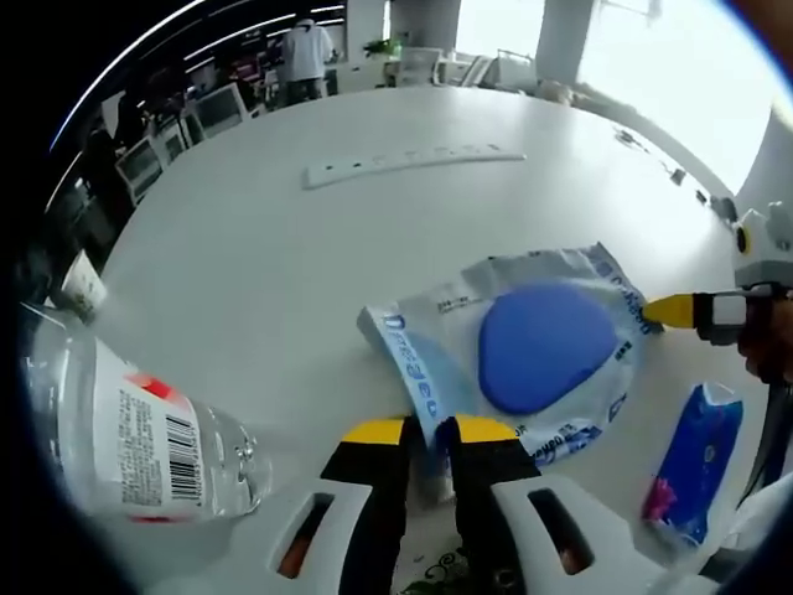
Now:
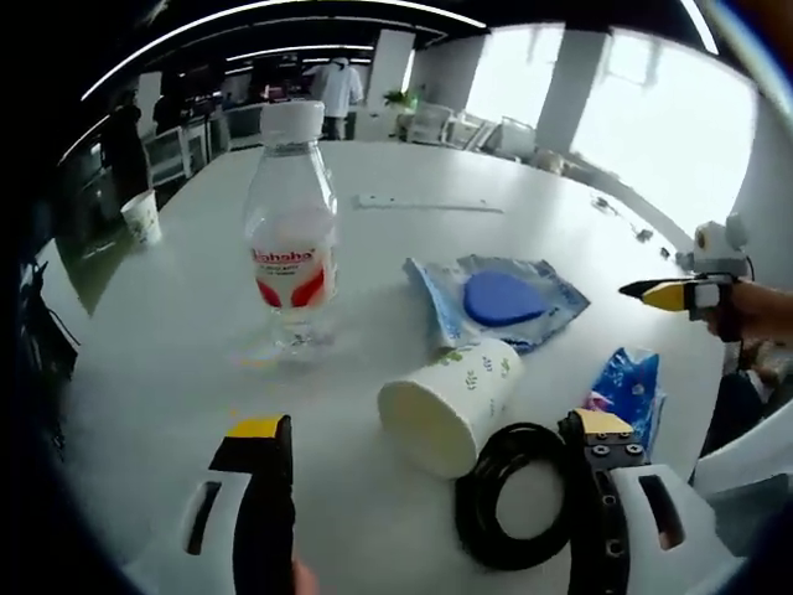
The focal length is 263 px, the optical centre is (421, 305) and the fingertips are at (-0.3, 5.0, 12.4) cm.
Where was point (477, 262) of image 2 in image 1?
[500, 269]
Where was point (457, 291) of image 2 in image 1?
[465, 347]
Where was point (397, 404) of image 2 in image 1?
out of view
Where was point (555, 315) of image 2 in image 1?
[626, 358]
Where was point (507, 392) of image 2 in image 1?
out of view
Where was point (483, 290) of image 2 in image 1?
[512, 333]
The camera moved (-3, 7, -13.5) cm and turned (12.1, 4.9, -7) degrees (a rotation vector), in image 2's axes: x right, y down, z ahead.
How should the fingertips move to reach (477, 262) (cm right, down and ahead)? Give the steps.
Match in image 1: (500, 269)
Lens distortion: small
With the camera's turn undone = (500, 269) rotated by (-12.1, -4.9, 7) degrees = (476, 333)
Shift in y = 333 − 262 = 71 px
Pixels from centre = 333 − 305 = 28 px
Depth = (focal length × move down − pixels from centre × move ahead) ÷ shift = (263 × 7 − 28 × (-13.5)) ÷ 71 = (1841 − (-378)) ÷ 71 = 2219 ÷ 71 = 31.3 cm
Right of the camera ≈ 6.8 cm
Down from the camera ≈ -5.3 cm
Offset = (right, down, depth) − fingertips = (6.8, -5.3, 31.3) − (-0.3, 5.0, 12.4) = (7.1, -10.3, 18.9) cm
Would closing now pinch that exact spot? no
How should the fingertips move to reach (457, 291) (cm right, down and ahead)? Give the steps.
Match in image 1: (465, 347)
Lens distortion: small
With the camera's turn undone = (465, 347) rotated by (-12.1, -4.9, 7) degrees = (435, 410)
Shift in y = 410 − 291 = 119 px
Pixels from centre = 410 − 305 = 105 px
Depth = (focal length × move down − pixels from centre × move ahead) ÷ shift = (263 × 7 − 105 × (-13.5)) ÷ 119 = (1841 − (-1417.5)) ÷ 119 = 3258.5 ÷ 119 = 27.4 cm
Right of the camera = (x − centre x) × depth ÷ focal length = (457 − 421) × 27.4 ÷ 263 = 3.8 cm
Down from the camera = (y − centre y) × depth ÷ focal length = (291 − 305) × 27.4 ÷ 263 = -1.5 cm
Offset = (right, down, depth) − fingertips = (3.8, -1.5, 27.4) − (-0.3, 5.0, 12.4) = (4.1, -6.5, 15.0) cm
Would closing now pinch that exact spot? no
